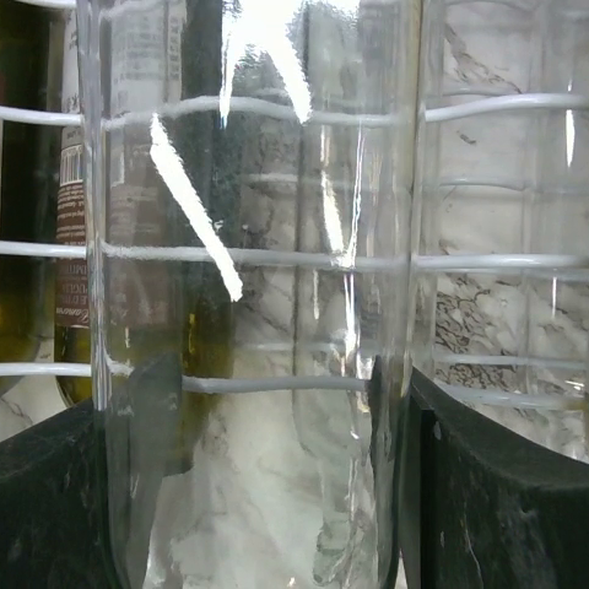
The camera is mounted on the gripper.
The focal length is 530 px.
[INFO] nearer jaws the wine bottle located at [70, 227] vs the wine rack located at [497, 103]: The wine bottle.
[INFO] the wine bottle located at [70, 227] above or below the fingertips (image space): Above.
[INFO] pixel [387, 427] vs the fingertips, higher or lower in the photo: Lower.
